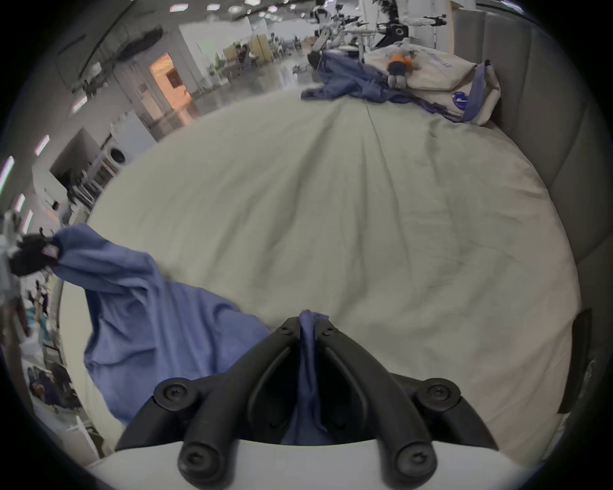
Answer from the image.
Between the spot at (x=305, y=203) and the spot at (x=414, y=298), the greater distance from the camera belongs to the spot at (x=305, y=203).
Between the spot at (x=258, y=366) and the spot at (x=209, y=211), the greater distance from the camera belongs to the spot at (x=209, y=211).
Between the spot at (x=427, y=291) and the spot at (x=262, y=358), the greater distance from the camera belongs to the spot at (x=427, y=291).
